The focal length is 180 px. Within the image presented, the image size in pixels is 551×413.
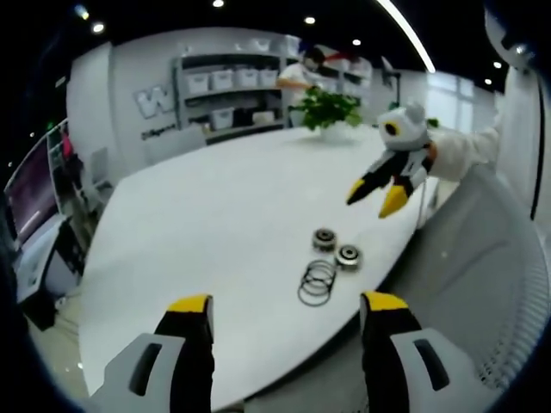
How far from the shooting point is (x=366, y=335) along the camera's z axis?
0.08 metres

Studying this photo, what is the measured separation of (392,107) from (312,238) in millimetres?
2179

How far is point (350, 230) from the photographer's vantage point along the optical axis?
1.068 feet

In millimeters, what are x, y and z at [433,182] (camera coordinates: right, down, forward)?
(545, -104, 489)

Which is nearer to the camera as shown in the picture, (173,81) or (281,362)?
(281,362)

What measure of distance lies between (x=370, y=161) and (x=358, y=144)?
0.29m

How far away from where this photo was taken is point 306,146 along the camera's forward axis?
86.6 centimetres

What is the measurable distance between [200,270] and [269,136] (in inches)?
42.89

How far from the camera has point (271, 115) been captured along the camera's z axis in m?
2.52

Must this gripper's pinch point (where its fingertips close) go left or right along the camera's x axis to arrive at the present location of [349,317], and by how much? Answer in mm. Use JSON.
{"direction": "right", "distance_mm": 79}

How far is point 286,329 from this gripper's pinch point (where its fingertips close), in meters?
0.11

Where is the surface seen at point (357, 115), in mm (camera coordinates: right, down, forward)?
(400, -509, 819)

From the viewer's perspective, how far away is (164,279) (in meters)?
0.24

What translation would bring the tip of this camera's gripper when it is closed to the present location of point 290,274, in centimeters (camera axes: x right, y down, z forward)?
(0.8, 3.3, 13.8)

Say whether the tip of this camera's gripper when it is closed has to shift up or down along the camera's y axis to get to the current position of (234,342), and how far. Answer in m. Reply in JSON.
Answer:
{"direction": "down", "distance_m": 0.095}

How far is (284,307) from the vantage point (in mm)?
209

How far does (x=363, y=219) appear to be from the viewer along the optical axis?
1.145ft

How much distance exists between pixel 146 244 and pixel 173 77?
2.57m

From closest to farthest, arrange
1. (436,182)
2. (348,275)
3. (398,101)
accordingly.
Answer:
(348,275)
(436,182)
(398,101)

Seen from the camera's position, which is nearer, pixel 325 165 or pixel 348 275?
pixel 348 275

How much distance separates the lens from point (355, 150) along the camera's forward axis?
31.48 inches

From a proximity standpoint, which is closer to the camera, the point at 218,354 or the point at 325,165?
the point at 218,354

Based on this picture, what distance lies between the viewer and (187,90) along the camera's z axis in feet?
5.17

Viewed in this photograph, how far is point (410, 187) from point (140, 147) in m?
2.78

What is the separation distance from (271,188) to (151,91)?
2487 millimetres

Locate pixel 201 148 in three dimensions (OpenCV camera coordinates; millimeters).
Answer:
(-580, -450, 1162)

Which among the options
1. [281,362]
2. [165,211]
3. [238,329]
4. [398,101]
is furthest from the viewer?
[398,101]
